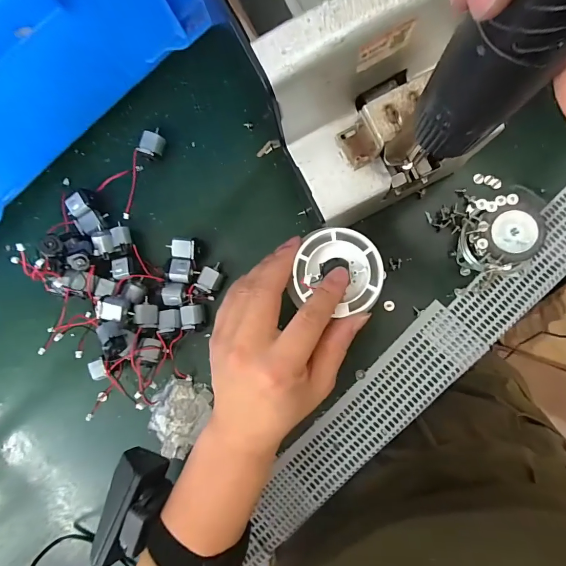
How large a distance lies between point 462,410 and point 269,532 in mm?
210

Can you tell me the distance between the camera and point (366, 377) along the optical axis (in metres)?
0.29

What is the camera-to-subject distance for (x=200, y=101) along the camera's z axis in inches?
12.44

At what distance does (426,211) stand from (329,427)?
0.20 metres

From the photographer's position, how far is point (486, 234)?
0.26 m

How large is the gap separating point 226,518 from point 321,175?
0.727ft

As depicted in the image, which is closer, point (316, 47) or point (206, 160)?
point (316, 47)

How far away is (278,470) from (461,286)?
21.2 centimetres

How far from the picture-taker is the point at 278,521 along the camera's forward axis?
0.965 ft

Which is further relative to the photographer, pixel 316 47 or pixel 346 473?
pixel 346 473

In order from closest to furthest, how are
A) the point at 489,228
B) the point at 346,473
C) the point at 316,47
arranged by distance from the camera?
the point at 316,47 → the point at 489,228 → the point at 346,473

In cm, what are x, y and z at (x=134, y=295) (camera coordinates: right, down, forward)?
(-12.3, 1.0, 29.9)

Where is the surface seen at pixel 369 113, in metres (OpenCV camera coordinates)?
(0.048, -0.095, 0.200)

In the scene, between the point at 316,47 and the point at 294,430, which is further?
the point at 294,430

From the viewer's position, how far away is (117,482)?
0.826 ft

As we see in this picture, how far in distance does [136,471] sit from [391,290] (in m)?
0.23

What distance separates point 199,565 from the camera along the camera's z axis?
21.9 centimetres

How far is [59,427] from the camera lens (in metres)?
0.41

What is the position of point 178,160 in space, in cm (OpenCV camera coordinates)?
(-9.2, -10.8, 31.6)

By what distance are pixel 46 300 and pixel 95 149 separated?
15.0cm

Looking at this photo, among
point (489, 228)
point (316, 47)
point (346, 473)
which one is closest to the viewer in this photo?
point (316, 47)

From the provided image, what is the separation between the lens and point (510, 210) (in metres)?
0.26

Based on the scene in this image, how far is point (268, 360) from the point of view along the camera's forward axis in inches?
7.54
